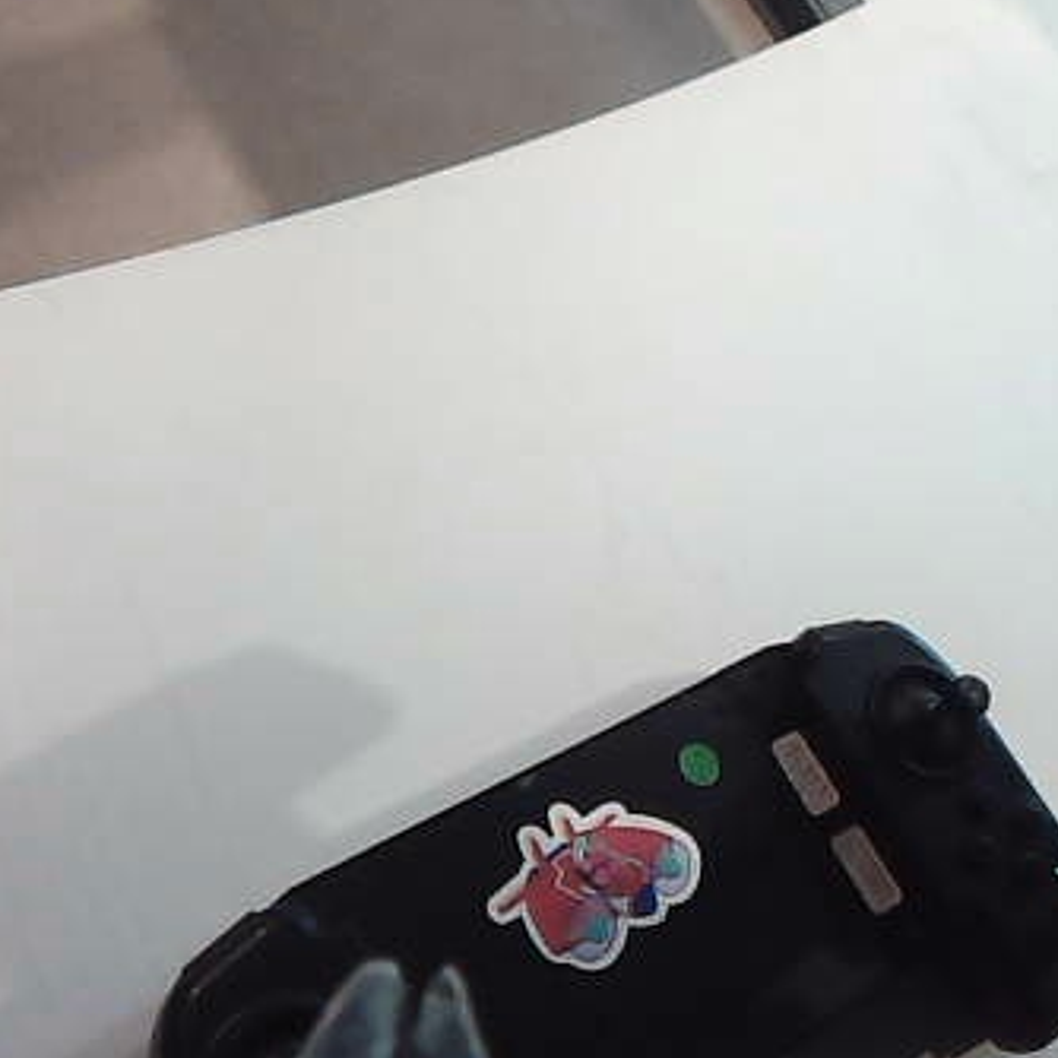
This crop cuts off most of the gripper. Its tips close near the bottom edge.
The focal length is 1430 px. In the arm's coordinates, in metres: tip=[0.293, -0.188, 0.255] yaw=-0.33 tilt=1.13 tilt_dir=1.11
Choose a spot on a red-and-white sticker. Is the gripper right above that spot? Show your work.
Red-and-white sticker: pixel (600, 879)
Where the gripper would land: below the image
Error right in the image ≈ 0.079 m
Error up in the image ≈ 0.081 m
Image right, in the arm's axes = (cos(yaw), sin(yaw)) = (cos(-0.33), sin(-0.33)) = (0.946, -0.324)
Image up, in the arm's axes = (-sin(yaw), cos(yaw)) = (0.324, 0.946)
Move = error right · image right + error up · image up = 0.079 · (0.946, -0.324) + 0.081 · (0.324, 0.946) = (0.101, 0.051) m
New position = tip + move = (0.293, -0.188) + (0.101, 0.051) = (0.394, -0.137) m
Length of the move = √(0.101² + 0.051²) = 0.113 m
Lined up (within 0.02 m)? 0.113 ≥ 0.02, so no
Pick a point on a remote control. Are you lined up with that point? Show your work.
Remote control: pixel (647, 967)
Where the gripper would land: below the image
Error right in the image ≈ 0.090 m
Error up in the image ≈ 0.064 m
Image right, in the arm's axes = (cos(yaw), sin(yaw)) = (cos(-0.33), sin(-0.33)) = (0.946, -0.324)
Image up, in the arm's axes = (-sin(yaw), cos(yaw)) = (0.324, 0.946)
Move = error right · image right + error up · image up = 0.090 · (0.946, -0.324) + 0.064 · (0.324, 0.946) = (0.106, 0.031) m
New position = tip + move = (0.293, -0.188) + (0.106, 0.031) = (0.399, -0.157) m
Length of the move = √(0.106² + 0.031²) = 0.110 m
Lined up (within 0.02 m)? 0.110 ≥ 0.02, so no
